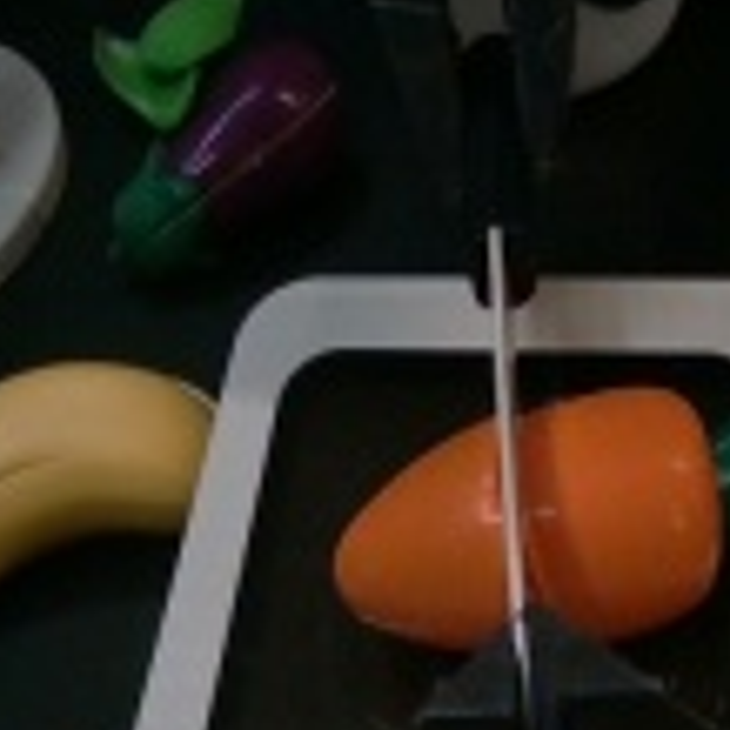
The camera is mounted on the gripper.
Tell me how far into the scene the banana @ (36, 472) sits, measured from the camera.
28.5 centimeters

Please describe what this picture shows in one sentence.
The picture shows what appear to be toy fruits and vegetables on a dark surface, with a light-coloured frame and dark gripper parts also in view.

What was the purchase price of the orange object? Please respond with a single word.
Unknown

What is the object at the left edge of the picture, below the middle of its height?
A yellow banana

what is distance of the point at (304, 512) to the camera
25.4 centimeters

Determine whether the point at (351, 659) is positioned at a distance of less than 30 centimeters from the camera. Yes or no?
yes

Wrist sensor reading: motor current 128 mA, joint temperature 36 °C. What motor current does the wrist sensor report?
The reported motor current is 128 mA.

